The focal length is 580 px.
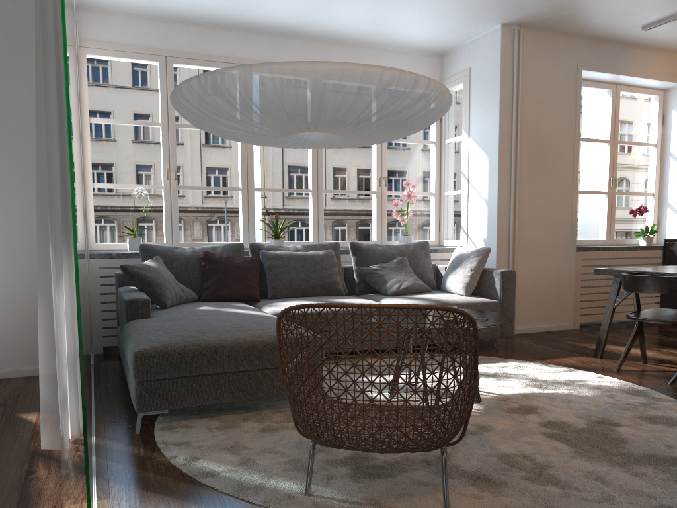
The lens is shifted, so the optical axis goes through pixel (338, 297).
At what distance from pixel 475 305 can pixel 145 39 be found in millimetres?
3532

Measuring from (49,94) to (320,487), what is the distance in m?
1.85

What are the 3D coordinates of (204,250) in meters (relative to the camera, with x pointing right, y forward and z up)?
(-1.08, 4.70, 0.38)

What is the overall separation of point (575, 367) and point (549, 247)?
1813mm

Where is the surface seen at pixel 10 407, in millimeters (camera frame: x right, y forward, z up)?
(-1812, 3234, -603)

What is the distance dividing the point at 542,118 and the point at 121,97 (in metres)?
58.7

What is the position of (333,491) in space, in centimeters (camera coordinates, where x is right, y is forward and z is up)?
(-2, 210, -70)

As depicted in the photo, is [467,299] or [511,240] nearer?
[467,299]

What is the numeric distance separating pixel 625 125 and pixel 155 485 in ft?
172

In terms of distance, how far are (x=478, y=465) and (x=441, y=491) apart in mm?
313

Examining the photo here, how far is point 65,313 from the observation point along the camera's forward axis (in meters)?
2.50

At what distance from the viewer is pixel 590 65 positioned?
5.58m

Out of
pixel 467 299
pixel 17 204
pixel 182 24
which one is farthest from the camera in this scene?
pixel 182 24

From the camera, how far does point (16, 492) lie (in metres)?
2.14

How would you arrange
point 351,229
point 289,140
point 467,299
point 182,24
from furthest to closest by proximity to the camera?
point 351,229 → point 182,24 → point 467,299 → point 289,140

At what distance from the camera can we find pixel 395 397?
3334mm

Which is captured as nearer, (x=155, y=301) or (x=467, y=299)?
(x=155, y=301)

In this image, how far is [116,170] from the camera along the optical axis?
57.2 metres

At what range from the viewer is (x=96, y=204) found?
57.4 metres

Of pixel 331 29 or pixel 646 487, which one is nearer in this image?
pixel 646 487

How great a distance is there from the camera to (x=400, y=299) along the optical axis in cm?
463

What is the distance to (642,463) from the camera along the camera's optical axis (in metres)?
2.36

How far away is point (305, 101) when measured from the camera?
2.54 m
